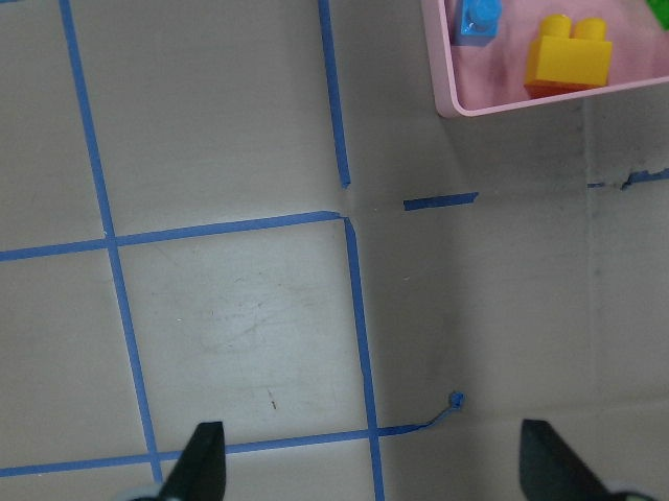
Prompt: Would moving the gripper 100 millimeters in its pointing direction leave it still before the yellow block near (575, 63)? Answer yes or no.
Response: yes

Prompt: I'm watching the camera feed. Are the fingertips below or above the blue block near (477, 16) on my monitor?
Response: below

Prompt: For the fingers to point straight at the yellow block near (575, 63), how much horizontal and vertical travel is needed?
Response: 196 millimeters right and 193 millimeters up

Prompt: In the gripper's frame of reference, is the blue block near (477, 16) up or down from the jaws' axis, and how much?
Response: 223 millimeters up

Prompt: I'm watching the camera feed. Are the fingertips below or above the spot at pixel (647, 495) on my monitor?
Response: above

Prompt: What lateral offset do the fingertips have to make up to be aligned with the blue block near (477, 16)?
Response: 100 millimeters right

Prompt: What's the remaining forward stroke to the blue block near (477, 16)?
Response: ~265 millimeters

